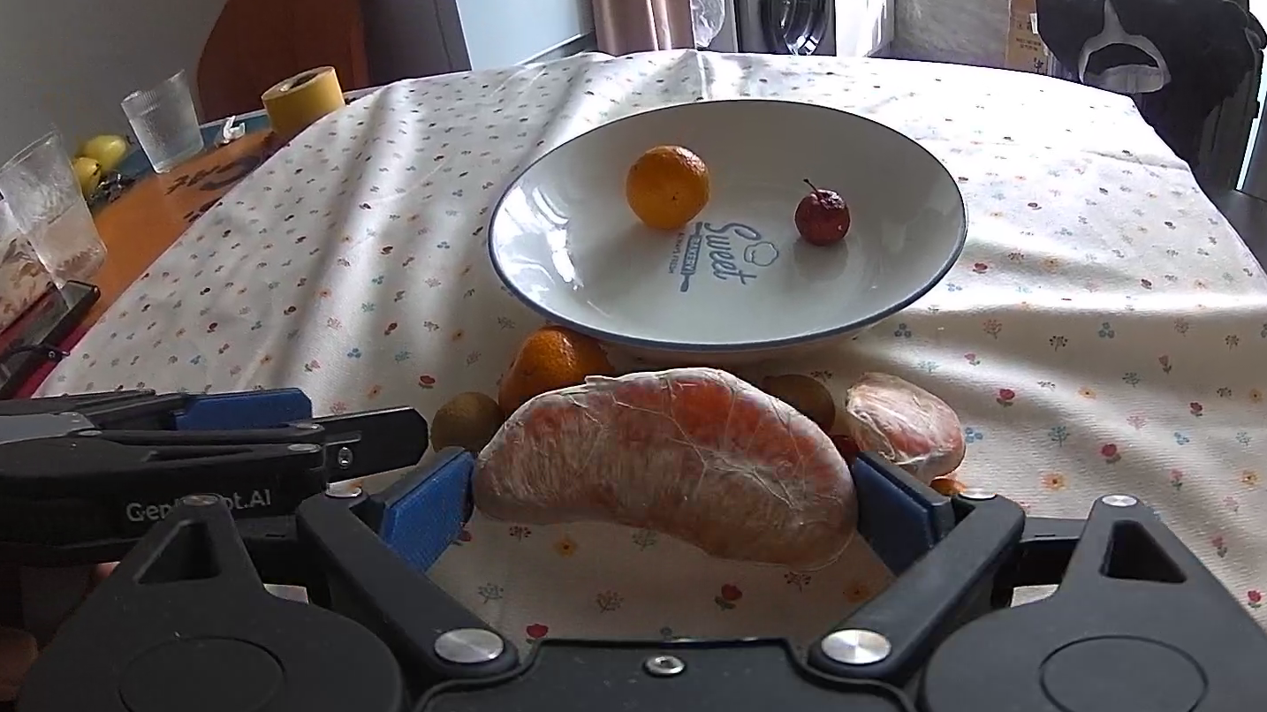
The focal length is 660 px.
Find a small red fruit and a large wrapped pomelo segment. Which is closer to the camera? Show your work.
Small red fruit: at (821, 217), depth: about 28.6 cm
Large wrapped pomelo segment: at (671, 468), depth: about 13.0 cm
Compare the depths: 13.0 < 28.6
Answer: large wrapped pomelo segment
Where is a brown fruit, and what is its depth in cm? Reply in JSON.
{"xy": [466, 420], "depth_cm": 21.0}
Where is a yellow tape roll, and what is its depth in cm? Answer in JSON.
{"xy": [300, 101], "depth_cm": 52.5}
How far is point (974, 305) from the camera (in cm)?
25.1
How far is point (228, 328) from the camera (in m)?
0.31
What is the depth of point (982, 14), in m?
2.23
